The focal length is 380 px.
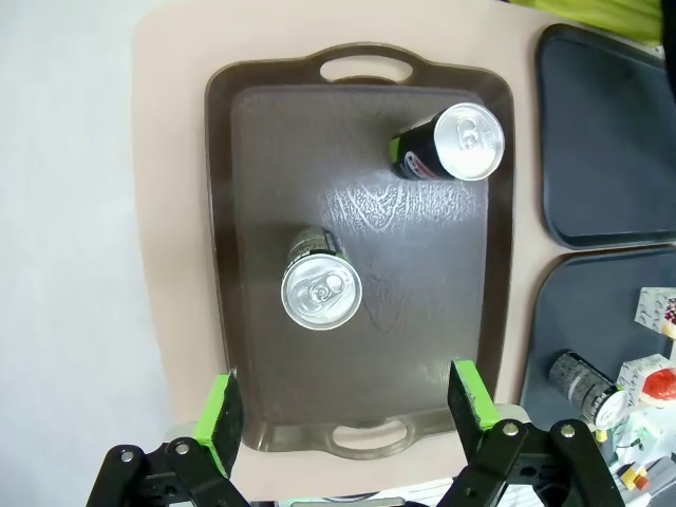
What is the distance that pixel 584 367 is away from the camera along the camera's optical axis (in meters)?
0.39

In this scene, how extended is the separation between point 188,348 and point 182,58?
28.5 centimetres

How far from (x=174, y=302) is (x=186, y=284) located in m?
0.02

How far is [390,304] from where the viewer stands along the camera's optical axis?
0.38 m

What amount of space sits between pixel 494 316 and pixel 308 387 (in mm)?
212

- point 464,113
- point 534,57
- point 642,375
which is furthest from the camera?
point 642,375

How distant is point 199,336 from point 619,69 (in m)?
0.59

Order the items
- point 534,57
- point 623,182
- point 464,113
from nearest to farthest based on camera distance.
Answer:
point 464,113 < point 534,57 < point 623,182

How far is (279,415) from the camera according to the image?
0.40 m

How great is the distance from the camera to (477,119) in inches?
9.02

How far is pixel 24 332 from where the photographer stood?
1.091 feet

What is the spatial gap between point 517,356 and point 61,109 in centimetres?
57.8

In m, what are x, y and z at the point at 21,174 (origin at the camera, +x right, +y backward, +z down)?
(-0.343, -0.290, -0.104)

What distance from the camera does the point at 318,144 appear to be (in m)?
0.33

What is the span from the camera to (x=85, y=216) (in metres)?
0.32

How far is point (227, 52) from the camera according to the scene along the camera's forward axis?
29.7 centimetres

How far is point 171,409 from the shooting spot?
0.38 meters

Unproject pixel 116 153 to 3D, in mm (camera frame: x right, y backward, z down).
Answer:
(-217, -306, -113)

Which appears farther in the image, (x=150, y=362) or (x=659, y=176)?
(x=659, y=176)

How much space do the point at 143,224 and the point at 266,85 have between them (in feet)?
0.57

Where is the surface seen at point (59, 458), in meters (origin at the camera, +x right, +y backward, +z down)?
(-0.410, -0.390, 0.268)

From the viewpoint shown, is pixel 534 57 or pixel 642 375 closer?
pixel 534 57

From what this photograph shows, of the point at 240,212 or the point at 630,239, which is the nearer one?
the point at 240,212
